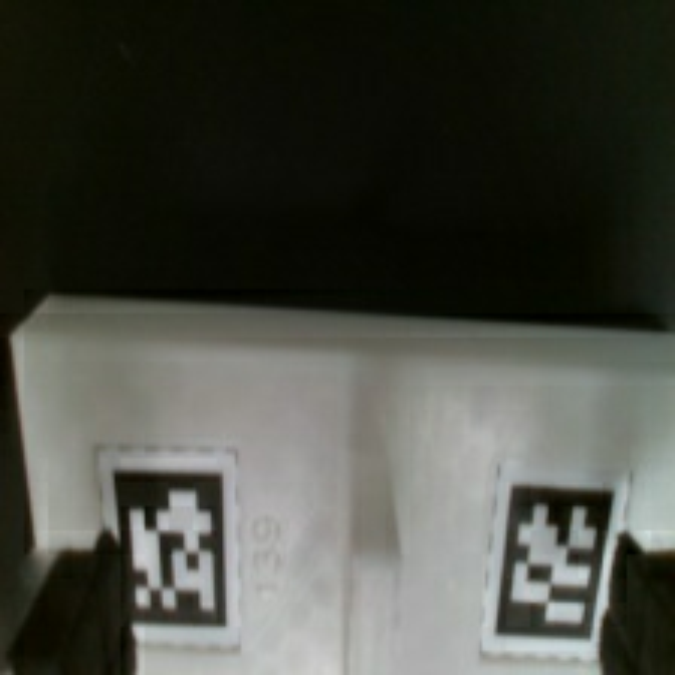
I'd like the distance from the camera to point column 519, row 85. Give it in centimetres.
Point column 519, row 85 sits about 8.7 cm away.

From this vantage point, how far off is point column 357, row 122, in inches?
The camera is 3.4 in from point column 357, row 122.

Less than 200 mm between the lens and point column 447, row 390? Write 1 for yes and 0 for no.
1

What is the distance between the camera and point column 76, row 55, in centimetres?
The camera is 8.4 cm from point column 76, row 55.

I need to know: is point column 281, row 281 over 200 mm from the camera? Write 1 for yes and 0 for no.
0

